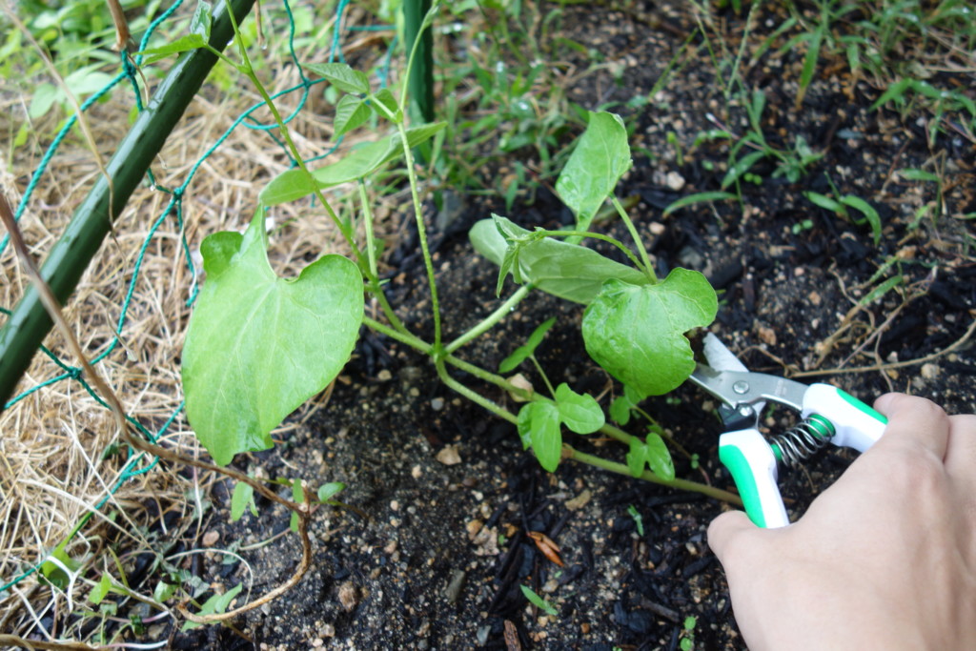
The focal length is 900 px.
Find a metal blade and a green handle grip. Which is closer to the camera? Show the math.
Metal blade: pixel (749, 388), depth ≈ 43.6 cm
Green handle grip: pixel (755, 476), depth ≈ 39.4 cm
Comparison: 39.4 < 43.6
Closer: green handle grip
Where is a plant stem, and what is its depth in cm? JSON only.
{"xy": [513, 418], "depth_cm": 43.1}
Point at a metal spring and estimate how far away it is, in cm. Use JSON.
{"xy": [803, 440], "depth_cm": 40.6}
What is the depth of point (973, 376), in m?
0.487
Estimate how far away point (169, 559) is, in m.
0.451
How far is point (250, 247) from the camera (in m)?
0.399
